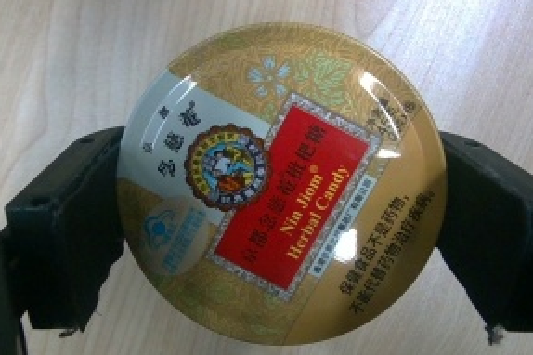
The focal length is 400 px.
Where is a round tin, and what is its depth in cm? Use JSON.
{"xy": [283, 170], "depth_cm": 8.2}
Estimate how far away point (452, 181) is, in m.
0.084
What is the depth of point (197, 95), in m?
0.082
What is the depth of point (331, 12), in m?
0.167
